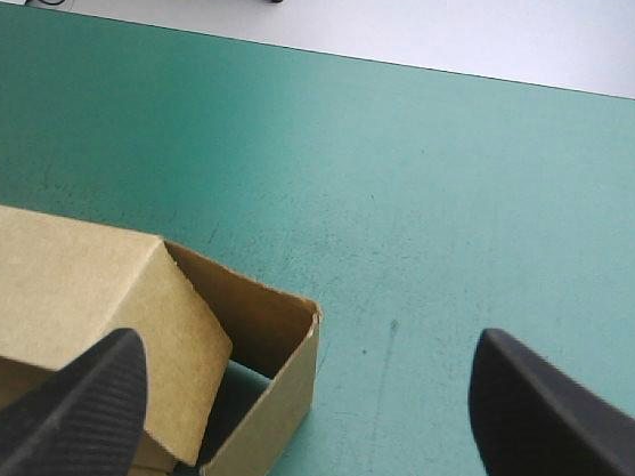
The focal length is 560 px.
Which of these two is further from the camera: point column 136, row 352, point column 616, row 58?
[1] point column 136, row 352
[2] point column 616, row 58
2

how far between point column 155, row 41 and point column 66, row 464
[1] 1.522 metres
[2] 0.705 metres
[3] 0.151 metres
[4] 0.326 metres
2

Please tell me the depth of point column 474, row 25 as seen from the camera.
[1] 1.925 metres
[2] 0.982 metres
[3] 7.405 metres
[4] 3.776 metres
1

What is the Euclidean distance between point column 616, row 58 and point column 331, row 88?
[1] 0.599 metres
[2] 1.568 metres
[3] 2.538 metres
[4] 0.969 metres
2

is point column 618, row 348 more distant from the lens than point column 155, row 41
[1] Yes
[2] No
2

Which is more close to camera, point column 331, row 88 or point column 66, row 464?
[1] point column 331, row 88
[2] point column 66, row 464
2

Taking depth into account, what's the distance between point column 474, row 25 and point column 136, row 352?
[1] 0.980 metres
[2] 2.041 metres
2

